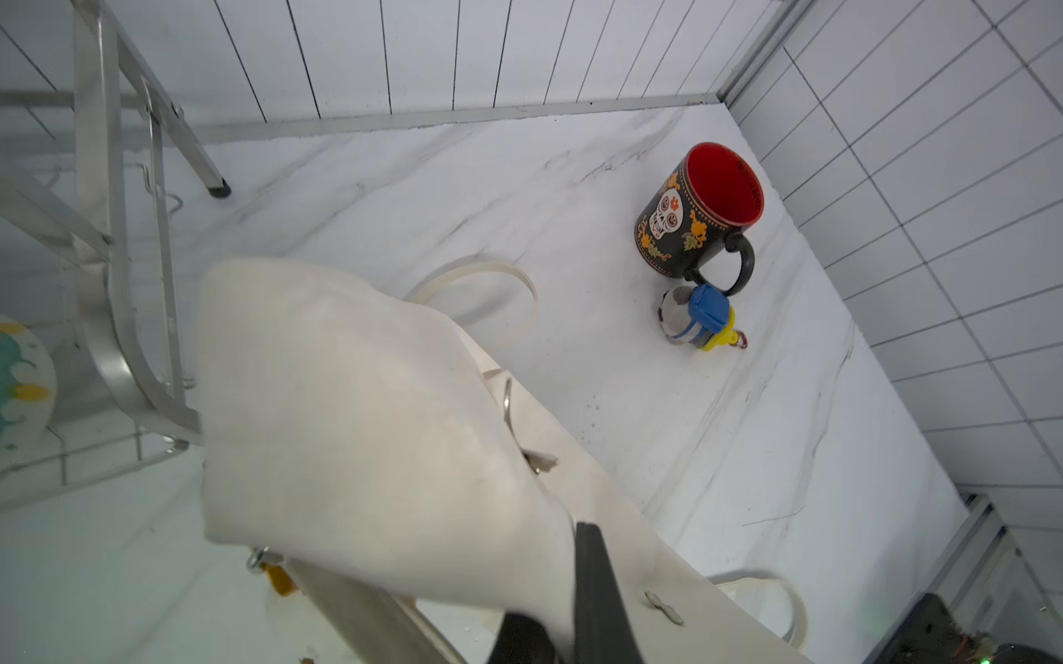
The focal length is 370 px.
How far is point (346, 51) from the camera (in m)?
0.354
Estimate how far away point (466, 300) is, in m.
0.374
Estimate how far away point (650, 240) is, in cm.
45.0
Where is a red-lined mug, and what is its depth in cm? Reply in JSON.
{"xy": [721, 187], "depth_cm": 44.0}
